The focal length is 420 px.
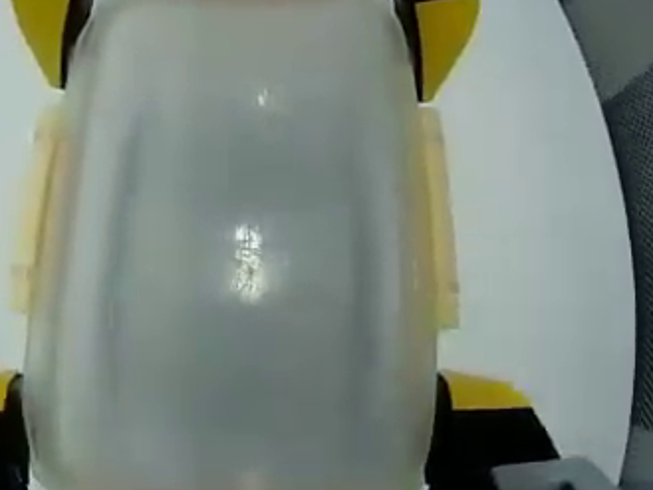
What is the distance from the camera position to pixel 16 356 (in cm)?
15.1

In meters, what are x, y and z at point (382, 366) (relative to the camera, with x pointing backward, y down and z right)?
(-0.107, 0.032, 0.015)

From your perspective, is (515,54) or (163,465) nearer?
(163,465)

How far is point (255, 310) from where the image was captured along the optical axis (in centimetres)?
10.5

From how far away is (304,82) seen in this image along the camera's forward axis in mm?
117

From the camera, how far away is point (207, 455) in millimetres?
95

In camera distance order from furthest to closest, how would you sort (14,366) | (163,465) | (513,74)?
(513,74) > (14,366) > (163,465)

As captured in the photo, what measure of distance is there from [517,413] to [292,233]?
0.07 meters

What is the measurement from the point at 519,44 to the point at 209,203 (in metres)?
0.21

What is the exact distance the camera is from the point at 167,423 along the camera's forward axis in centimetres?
9.5

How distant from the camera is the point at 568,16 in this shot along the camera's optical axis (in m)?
0.26

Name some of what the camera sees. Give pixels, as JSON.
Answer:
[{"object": "yellow latches", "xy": [36, 223]}, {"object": "clear plastic food container", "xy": [229, 276]}]

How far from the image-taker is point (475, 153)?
0.636 ft

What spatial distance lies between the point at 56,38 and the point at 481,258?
0.622ft

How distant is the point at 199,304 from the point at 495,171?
0.15 meters

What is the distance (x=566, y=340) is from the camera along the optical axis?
0.598 ft

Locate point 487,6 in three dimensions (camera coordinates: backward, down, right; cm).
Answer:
(-21.6, -13.9, 10.6)

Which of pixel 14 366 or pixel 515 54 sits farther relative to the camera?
pixel 515 54
